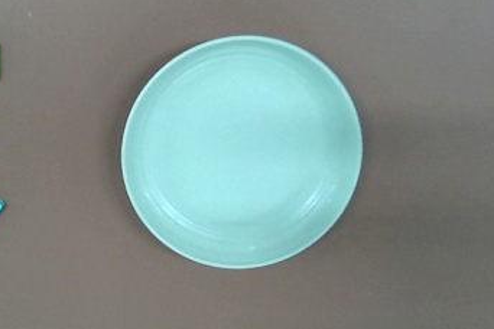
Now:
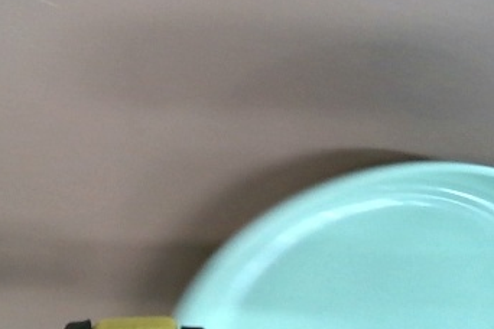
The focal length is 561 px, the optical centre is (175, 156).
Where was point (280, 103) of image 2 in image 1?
[172, 17]
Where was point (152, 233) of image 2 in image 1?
[116, 87]
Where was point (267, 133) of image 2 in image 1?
[167, 33]
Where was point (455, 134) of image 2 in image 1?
[260, 29]
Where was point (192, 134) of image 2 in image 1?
[132, 35]
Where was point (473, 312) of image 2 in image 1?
[286, 126]
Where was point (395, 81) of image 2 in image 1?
[225, 4]
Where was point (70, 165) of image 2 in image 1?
[75, 53]
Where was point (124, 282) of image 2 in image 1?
[105, 114]
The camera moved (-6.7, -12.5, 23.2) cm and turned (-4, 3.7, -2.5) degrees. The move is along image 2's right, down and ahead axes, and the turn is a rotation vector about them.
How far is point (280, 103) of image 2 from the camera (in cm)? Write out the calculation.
In image 1: (172, 17)
Lens distortion: small
With the camera's turn undone = (172, 17) rotated by (4, -3.7, 2.5) degrees = (142, -27)
Parallax in x = 142 − 280 = -138 px
Pixels from centre = 142 − 175 = -33 px
Depth = (focal length × move right − pixels from centre × move ahead) ÷ parallax = (561 × (-6.7) − (-33) × 23.2) ÷ (-138) = (-3758.7 − (-765.6)) ÷ (-138) = -2993.1 ÷ (-138) = 21.7 cm
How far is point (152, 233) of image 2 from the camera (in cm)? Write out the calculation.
In image 1: (116, 87)
Lens distortion: small
With the camera's turn undone = (116, 87) rotated by (4, -3.7, 2.5) degrees = (82, 43)
Parallax in y = 43 − 233 = -190 px
Pixels from centre = 43 − 156 = -113 px
Depth = (focal length × move down − pixels from centre × move ahead) ÷ parallax = (561 × (-12.5) − (-113) × 23.2) ÷ (-190) = (-7012.5 − (-2621.6)) ÷ (-190) = -4390.9 ÷ (-190) = 23.1 cm
